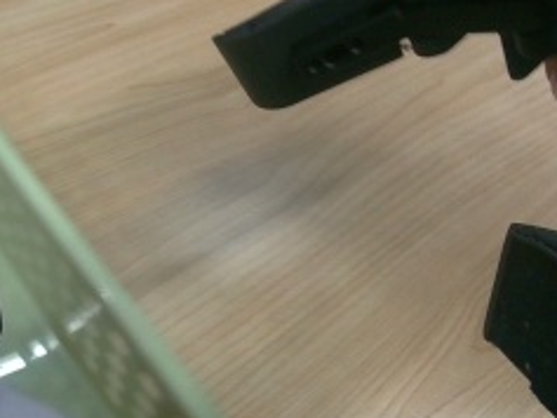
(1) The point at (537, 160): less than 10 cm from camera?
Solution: No.
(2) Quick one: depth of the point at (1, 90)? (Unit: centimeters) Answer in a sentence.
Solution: Its depth is about 26.7 cm.
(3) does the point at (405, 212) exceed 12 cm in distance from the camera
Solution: Yes.
